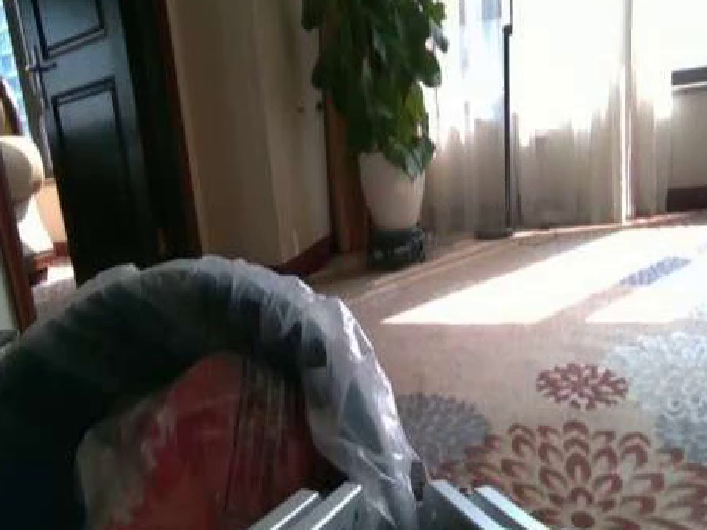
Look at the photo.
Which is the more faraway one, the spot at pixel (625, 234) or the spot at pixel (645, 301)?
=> The spot at pixel (625, 234).
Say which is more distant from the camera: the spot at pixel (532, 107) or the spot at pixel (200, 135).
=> The spot at pixel (532, 107).
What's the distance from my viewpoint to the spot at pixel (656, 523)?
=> 2.7 feet.
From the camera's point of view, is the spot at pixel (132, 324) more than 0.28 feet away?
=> Yes.
